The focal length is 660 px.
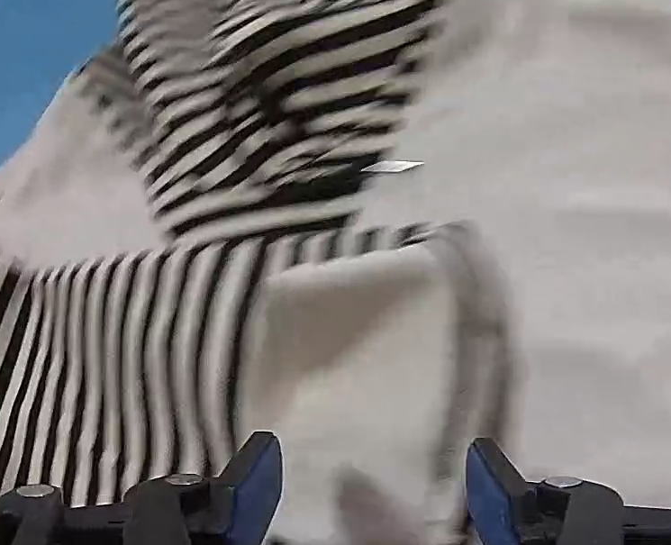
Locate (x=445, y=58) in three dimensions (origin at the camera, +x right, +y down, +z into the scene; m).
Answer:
(0.050, -0.100, 0.301)

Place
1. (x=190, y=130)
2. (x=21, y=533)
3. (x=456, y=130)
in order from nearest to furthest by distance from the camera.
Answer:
(x=21, y=533), (x=456, y=130), (x=190, y=130)

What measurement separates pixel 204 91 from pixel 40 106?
0.639ft

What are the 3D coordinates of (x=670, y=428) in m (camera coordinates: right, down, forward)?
(0.107, 0.050, 0.193)

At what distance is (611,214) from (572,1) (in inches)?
4.97

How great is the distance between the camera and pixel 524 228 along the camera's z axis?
24.9 cm

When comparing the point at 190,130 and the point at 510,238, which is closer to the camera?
the point at 510,238

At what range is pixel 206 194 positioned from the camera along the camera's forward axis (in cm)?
32.3

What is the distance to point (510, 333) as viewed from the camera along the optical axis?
23.0 centimetres

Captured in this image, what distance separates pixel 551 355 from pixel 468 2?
172 millimetres

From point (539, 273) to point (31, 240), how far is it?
29.0cm

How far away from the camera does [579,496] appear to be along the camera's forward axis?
88 millimetres

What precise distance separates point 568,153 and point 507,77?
2.13 inches

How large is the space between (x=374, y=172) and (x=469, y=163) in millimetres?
43

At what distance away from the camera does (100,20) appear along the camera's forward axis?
0.49m

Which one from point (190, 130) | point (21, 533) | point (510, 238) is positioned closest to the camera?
point (21, 533)

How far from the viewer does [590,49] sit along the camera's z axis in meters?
0.28

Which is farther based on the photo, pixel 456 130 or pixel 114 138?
pixel 114 138

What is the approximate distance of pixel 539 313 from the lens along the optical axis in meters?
0.23

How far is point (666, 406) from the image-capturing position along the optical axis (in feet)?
0.65

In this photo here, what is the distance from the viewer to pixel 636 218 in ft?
0.76

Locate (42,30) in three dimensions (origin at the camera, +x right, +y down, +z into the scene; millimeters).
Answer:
(-264, -218, 538)
